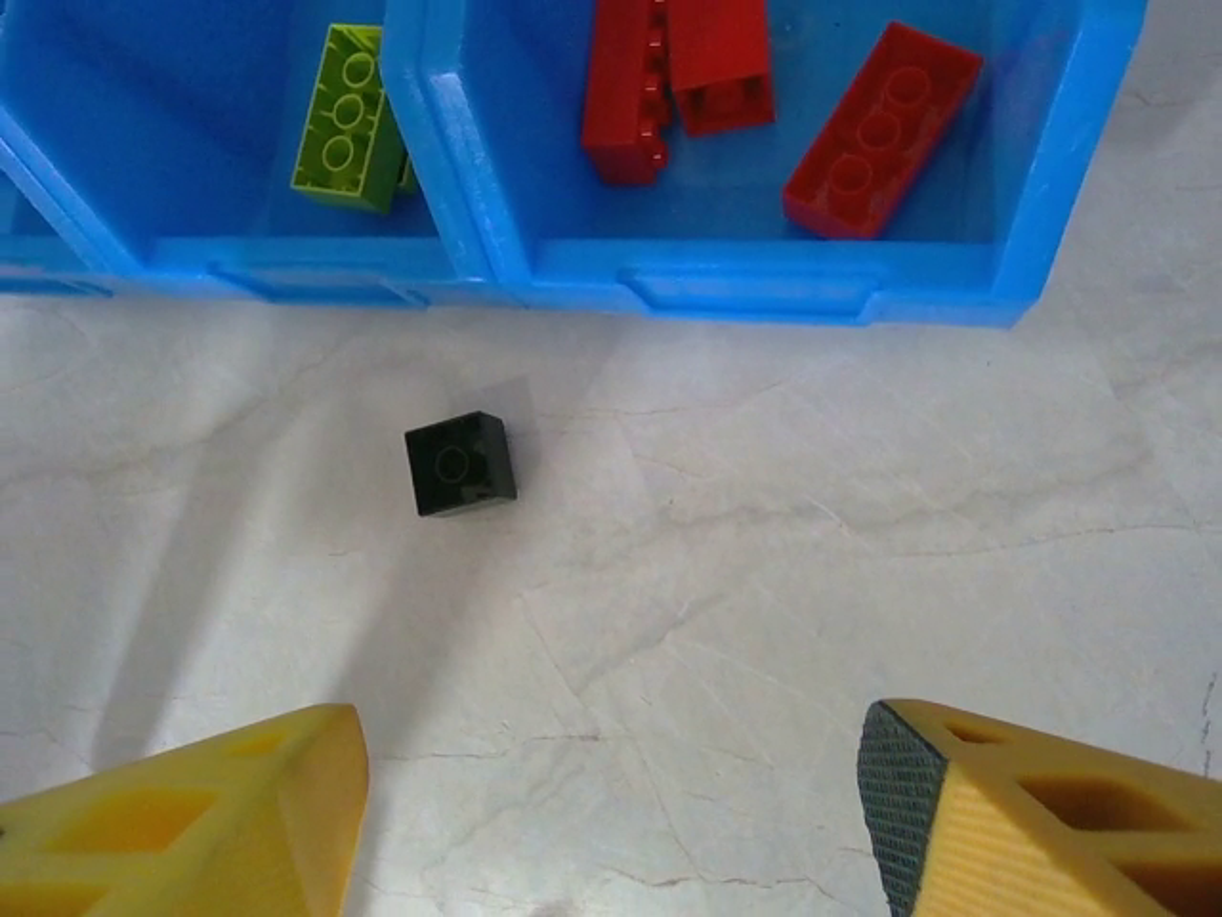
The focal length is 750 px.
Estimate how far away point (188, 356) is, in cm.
33.4
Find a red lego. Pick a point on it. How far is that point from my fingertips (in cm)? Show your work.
Where the fingertips would meet: pixel (614, 744), depth ~ 9.3 cm
Red lego: pixel (913, 85), depth ~ 23.2 cm
Ahead = object depth - fingertip depth = 23.2 - 9.3 = 13.9 cm
Right of the fingertips ~ 9.6 cm
Down from the fingertips ~ -15.2 cm
Distance = sqrt(ahead**2 + right**2 + down**2) = sqrt(13.9**2 + 9.6**2 + (-15.2)**2) = 22.7 cm
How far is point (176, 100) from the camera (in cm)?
28.1
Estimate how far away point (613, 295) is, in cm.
23.2
